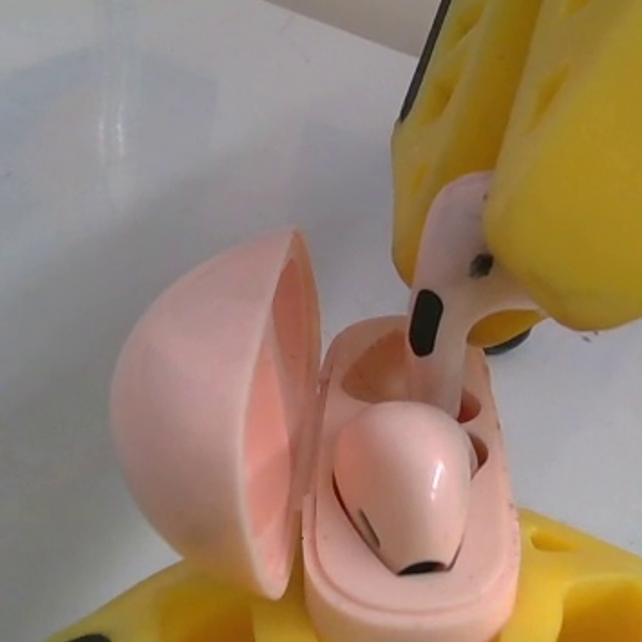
Question: To move the lid off the picture by the shortest route, should it be slid left or right?
Answer: left

Question: Is the horizontal gap from the lid to the right edge bigger than half the image width?
Answer: yes

